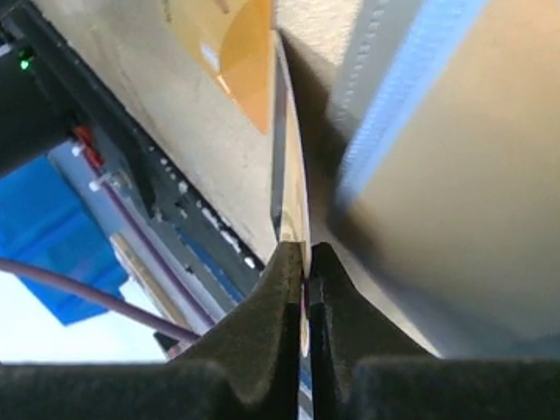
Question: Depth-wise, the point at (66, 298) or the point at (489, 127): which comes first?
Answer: the point at (489, 127)

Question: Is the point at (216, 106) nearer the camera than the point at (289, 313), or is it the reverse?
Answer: the point at (289, 313)

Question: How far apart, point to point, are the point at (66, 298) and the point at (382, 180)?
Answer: 795 millimeters

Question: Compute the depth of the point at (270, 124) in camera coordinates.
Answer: 163 millimeters

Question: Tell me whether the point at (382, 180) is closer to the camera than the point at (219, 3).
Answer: yes

